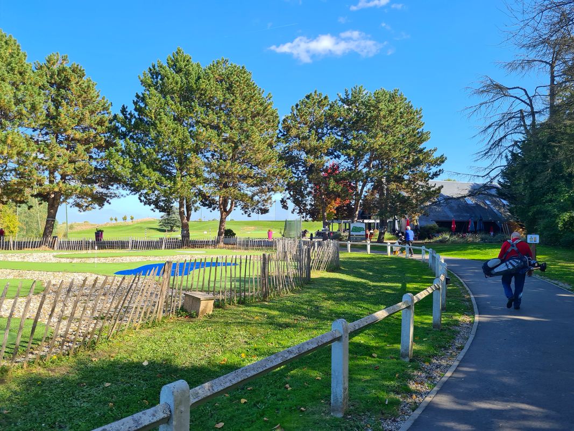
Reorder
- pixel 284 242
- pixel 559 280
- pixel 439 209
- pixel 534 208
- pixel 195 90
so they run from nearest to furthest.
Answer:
pixel 559 280, pixel 284 242, pixel 534 208, pixel 195 90, pixel 439 209

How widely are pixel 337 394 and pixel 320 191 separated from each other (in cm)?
4001

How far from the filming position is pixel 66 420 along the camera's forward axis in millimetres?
4445

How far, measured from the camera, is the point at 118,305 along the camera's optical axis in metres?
7.31

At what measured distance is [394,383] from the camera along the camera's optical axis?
5359 mm

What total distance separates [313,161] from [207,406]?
38.5 metres

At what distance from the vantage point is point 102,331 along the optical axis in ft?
24.6

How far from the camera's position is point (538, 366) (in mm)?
5984

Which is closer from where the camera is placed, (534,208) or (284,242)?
(284,242)

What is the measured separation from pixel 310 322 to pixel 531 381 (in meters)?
4.24

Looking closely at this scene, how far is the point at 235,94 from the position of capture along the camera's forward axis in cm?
3991

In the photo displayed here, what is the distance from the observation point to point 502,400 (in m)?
4.83

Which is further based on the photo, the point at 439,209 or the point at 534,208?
the point at 439,209

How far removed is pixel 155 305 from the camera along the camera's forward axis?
8.53m

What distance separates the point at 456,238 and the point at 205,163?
24.4 metres

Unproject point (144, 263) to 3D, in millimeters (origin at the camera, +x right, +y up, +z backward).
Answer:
(-7424, -2479, -22359)

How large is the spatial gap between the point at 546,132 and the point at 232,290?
46.7 feet

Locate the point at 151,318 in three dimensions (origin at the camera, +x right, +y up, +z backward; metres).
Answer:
(-2.61, -1.98, -8.30)

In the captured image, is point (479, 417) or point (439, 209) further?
point (439, 209)

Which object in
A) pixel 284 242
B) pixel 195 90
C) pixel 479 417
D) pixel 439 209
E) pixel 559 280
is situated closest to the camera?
pixel 479 417

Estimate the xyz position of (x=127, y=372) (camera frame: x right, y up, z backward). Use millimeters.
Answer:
(-2180, -2140, -5859)

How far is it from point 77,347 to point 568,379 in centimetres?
696

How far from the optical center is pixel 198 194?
1534 inches
